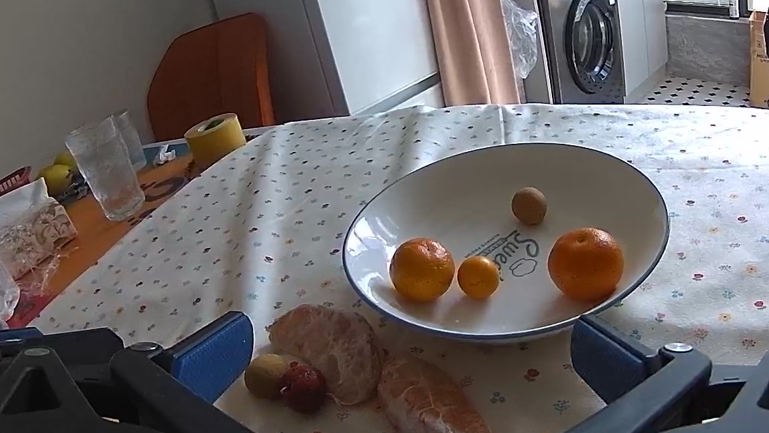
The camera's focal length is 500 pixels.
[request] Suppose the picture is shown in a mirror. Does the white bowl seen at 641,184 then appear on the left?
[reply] Yes.
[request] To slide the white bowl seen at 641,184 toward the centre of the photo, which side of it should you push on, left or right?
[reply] Right.
